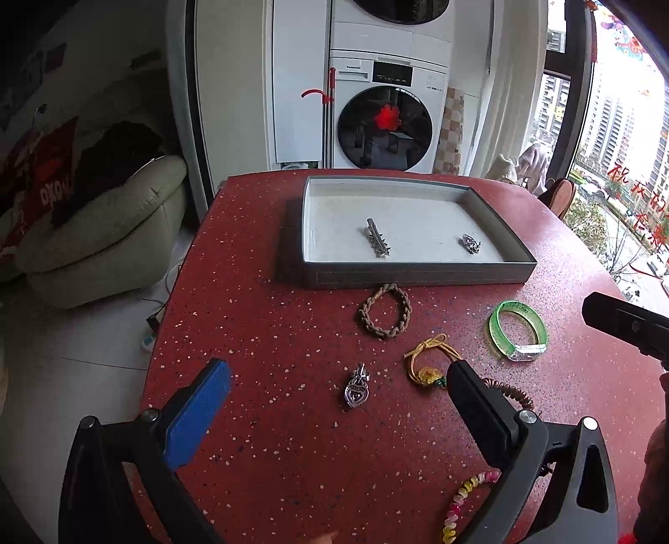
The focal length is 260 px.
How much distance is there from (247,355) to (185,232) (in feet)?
3.751

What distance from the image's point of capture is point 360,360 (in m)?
0.209

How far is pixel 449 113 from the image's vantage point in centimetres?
108.9

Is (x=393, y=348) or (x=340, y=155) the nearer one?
(x=393, y=348)

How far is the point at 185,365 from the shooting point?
19.7cm

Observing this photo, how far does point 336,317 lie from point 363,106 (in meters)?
1.185

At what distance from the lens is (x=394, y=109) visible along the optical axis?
103.1 centimetres

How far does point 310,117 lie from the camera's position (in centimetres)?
106.0

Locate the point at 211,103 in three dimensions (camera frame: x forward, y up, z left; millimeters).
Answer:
(699, 678, 469)

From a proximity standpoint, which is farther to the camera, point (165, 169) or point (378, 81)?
point (378, 81)

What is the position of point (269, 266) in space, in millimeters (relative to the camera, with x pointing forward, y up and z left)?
(288, 23, 78)

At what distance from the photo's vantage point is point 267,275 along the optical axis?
10.89 inches

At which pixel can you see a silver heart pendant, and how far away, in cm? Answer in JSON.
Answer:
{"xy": [356, 386], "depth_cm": 18.6}

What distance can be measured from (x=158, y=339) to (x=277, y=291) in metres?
0.137

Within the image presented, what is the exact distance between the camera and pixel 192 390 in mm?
79

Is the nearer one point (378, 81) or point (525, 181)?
point (525, 181)

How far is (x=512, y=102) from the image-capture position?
0.777 metres

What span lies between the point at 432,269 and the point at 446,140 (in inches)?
53.53
